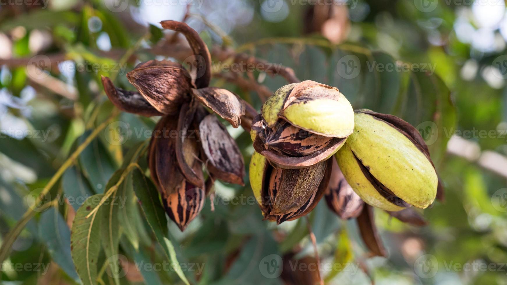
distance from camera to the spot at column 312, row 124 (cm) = 18.5
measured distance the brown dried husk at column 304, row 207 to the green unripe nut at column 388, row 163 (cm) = 3.5
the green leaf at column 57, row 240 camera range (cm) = 26.5
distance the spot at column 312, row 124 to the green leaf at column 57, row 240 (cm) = 15.0
